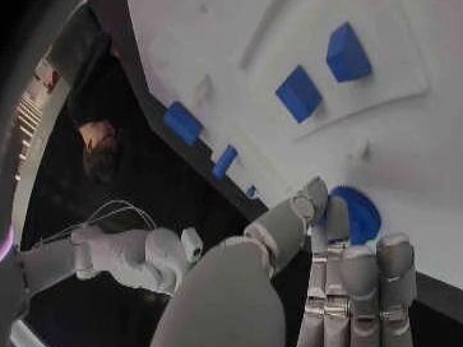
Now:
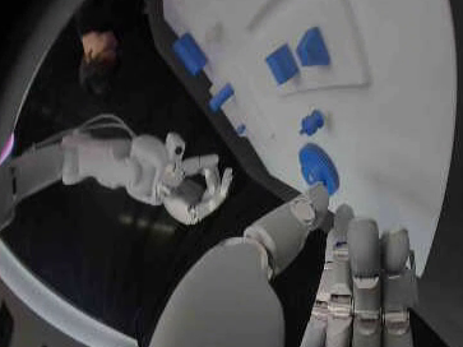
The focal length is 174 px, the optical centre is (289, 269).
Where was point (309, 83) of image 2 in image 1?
[337, 111]
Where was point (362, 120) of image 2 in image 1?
[416, 142]
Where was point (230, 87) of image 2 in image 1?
[232, 148]
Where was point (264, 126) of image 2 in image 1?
[278, 182]
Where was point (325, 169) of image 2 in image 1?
[367, 214]
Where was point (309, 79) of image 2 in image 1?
[338, 105]
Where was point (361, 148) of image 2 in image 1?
[414, 178]
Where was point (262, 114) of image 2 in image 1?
[273, 169]
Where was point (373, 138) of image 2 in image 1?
[431, 162]
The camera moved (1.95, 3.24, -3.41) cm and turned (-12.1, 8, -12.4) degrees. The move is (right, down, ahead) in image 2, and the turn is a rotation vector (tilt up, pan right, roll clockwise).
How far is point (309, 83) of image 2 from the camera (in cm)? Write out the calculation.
Same point in image 1: (337, 111)
Lens distortion: too large to triangulate
Depth by eye: about 10.6 cm
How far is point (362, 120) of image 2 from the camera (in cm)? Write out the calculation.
Same point in image 1: (416, 142)
Lens distortion: too large to triangulate
Depth by eye: about 10.4 cm
